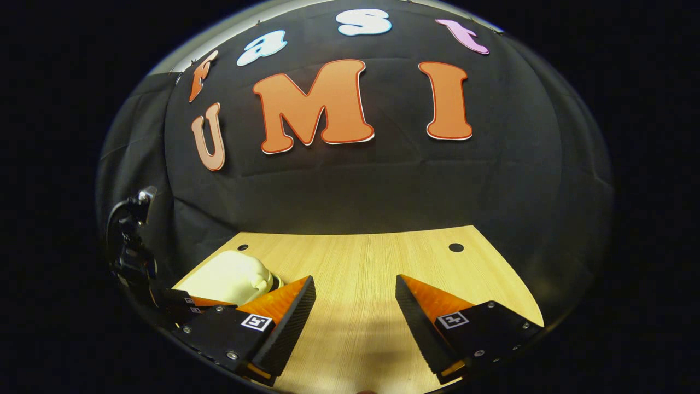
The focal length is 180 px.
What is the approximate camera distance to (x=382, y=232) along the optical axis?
0.649 m

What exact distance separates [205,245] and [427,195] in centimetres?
105.8

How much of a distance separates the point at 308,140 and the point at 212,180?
0.497 meters

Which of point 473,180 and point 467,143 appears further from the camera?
point 473,180

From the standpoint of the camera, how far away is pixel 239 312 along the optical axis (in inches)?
2.61

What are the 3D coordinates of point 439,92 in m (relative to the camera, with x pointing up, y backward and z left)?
(0.359, -0.359, -0.254)

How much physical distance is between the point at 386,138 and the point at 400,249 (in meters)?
0.397

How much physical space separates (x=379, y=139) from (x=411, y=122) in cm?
10.9

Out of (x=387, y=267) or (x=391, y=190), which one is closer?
(x=387, y=267)

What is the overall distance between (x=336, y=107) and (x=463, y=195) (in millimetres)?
522

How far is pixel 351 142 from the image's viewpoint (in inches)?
18.57

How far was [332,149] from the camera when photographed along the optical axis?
489 millimetres

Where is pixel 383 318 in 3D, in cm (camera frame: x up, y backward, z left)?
(-28.9, -30.2, -7.0)

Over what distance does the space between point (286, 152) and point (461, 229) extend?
0.712 metres

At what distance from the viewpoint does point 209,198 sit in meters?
0.631

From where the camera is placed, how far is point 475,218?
0.567m

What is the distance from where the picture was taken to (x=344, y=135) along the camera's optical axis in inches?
18.17

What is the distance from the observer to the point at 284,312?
8.4cm

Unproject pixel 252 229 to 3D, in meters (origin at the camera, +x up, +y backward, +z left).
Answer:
(-0.142, -0.709, 0.458)

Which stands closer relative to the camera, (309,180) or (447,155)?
(447,155)

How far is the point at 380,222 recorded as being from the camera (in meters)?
0.622
